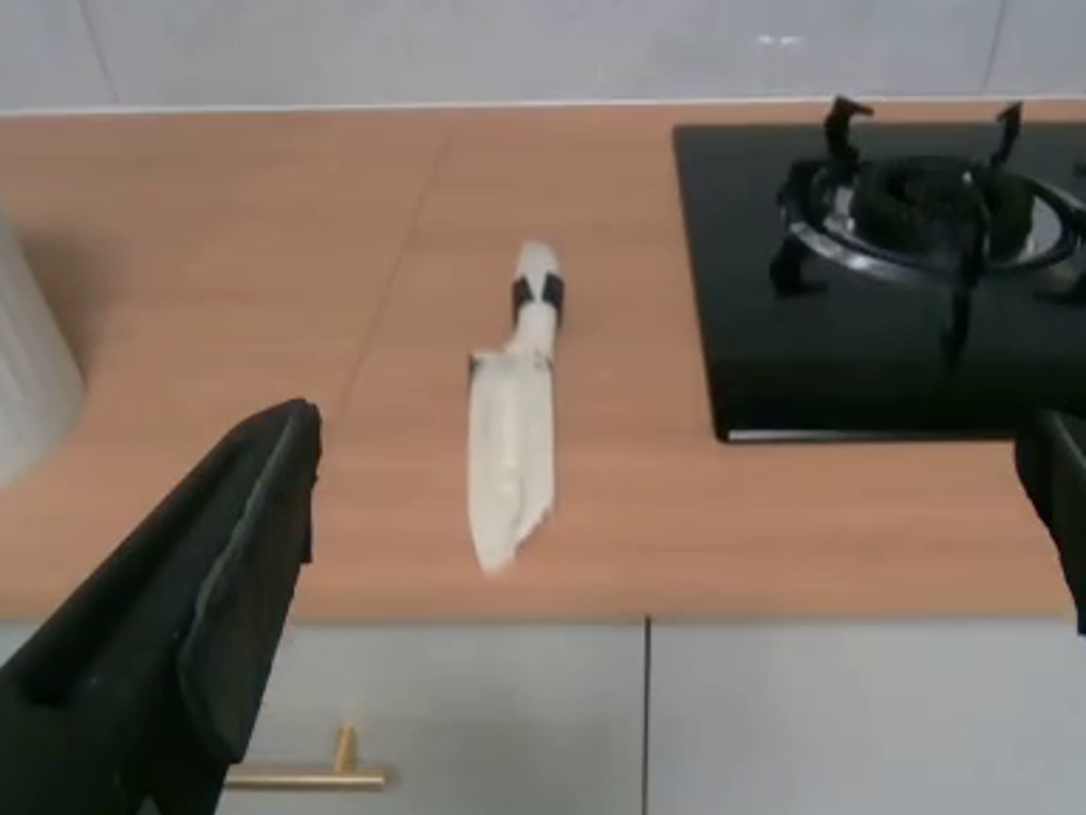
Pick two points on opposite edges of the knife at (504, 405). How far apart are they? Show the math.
Real span ≈ 4.2 cm
Edge pixels: (471, 404), (553, 407)
Span in the image = √((553 − 471)² + (407 − 404)²) = 82 px
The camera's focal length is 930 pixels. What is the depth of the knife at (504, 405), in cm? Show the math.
Distance from the camera = focal length × real span / span in the image = 930 × 4.2 / 82 = 47.6 cm
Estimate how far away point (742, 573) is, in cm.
40.1
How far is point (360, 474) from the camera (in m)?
0.440
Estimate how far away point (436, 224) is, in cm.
62.8
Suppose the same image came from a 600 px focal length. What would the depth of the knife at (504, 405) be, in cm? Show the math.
Distance from the camera = focal length × real span / span in the image = 600 × 4.2 / 82 = 30.7 cm
